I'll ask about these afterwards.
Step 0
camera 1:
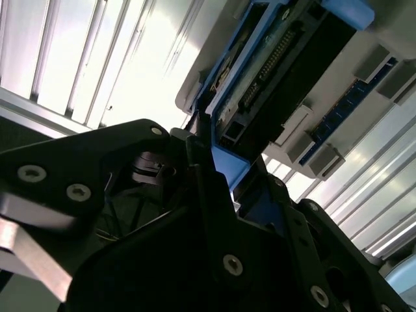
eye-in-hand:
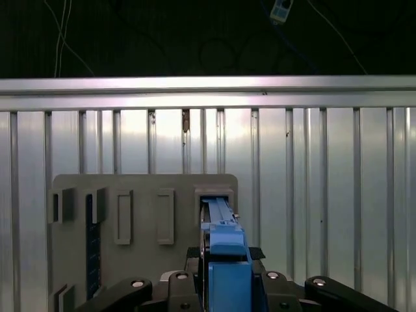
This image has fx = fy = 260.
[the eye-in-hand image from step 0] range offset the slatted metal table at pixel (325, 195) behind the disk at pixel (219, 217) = 12.9 centimeters
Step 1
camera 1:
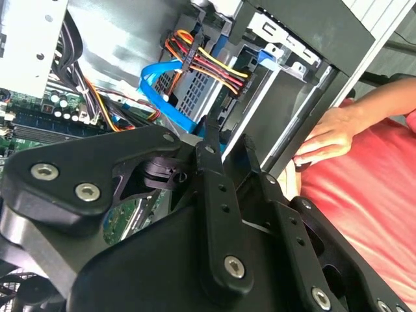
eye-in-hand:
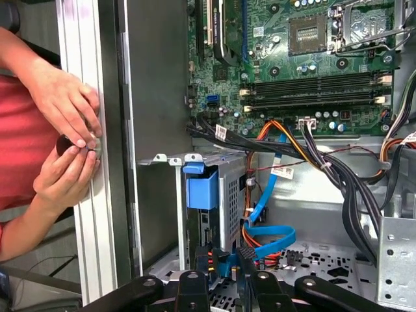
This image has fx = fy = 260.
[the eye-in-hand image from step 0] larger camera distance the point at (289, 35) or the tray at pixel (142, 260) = the point at (289, 35)
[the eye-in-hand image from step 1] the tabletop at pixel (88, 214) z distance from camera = 51.7 centimeters
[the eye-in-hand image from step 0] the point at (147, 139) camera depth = 29.8 centimeters
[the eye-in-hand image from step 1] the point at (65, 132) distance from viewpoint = 41.9 centimeters
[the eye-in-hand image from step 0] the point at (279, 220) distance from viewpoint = 30.1 centimeters
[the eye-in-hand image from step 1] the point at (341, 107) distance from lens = 29.3 centimeters
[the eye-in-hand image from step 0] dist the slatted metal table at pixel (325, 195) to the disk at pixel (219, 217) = 18.5 centimeters
